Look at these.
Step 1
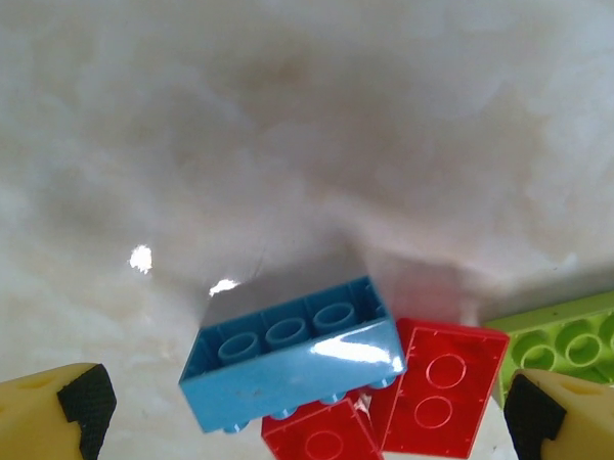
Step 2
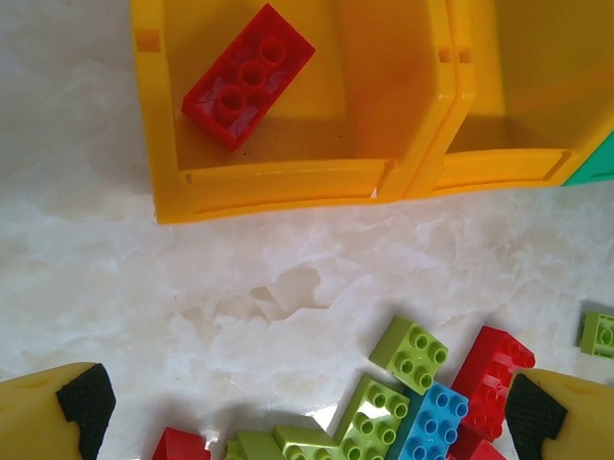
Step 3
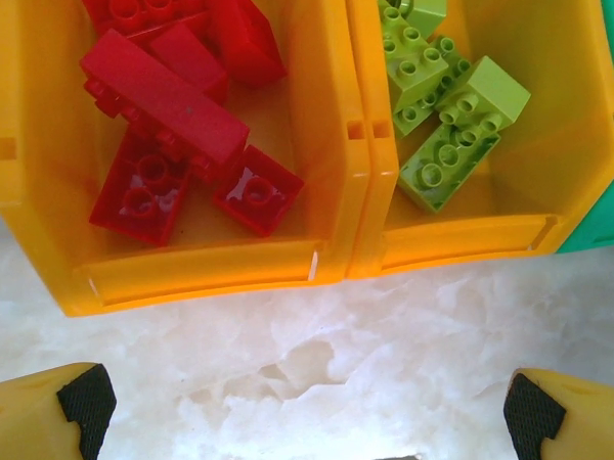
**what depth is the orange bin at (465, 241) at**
7.7 in

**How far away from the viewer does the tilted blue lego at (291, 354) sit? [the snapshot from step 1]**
4.5 in

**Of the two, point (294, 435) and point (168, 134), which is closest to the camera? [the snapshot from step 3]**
point (168, 134)

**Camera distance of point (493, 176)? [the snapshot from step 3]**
9.7 in

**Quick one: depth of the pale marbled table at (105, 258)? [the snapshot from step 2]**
7.4 in

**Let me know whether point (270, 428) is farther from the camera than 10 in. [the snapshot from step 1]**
no

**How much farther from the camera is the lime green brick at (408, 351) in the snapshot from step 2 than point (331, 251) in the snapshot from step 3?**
2.0 in

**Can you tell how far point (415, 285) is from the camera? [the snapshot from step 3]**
9.1 in

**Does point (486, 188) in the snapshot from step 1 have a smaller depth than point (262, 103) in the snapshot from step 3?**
yes

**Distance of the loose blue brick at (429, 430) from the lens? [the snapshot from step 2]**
9.0 in

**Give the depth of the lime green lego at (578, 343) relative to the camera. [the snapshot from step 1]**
5.6 in

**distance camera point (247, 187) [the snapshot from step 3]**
7.5 in

